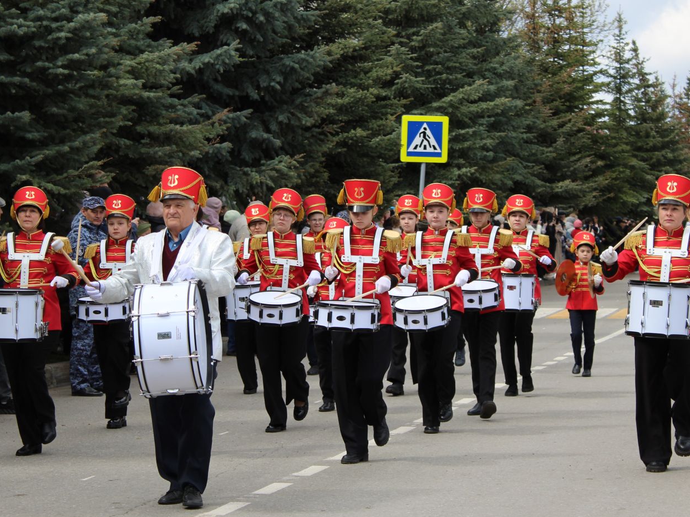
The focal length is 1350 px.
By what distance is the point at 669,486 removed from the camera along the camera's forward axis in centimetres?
979

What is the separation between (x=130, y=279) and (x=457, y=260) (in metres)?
4.08

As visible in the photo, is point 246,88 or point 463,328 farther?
point 246,88

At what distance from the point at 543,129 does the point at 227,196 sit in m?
26.5

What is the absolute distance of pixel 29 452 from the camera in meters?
11.5

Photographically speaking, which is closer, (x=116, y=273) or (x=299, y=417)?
(x=116, y=273)

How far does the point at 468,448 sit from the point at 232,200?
44.7ft

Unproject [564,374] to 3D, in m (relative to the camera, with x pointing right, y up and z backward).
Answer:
(2.98, -1.58, -18.38)

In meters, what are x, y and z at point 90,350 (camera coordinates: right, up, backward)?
(-3.05, -1.10, -16.11)

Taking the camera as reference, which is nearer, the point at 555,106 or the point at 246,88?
the point at 246,88

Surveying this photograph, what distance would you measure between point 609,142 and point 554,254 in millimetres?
21843

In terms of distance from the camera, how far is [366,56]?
93.6 ft

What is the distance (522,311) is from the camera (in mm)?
15982

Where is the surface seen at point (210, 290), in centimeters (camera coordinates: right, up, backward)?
(-90, -22, -908)

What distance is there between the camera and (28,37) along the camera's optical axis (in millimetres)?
17086

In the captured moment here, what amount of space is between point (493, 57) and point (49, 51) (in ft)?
89.6

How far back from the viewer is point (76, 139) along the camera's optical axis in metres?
17.1

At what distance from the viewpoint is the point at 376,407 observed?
11.3 meters

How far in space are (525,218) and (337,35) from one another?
12.8 m

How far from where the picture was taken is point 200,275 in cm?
899

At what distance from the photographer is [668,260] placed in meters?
10.5

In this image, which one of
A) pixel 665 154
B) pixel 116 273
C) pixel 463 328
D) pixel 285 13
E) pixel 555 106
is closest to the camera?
pixel 116 273

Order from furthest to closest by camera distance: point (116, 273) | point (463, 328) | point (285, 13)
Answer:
1. point (285, 13)
2. point (463, 328)
3. point (116, 273)
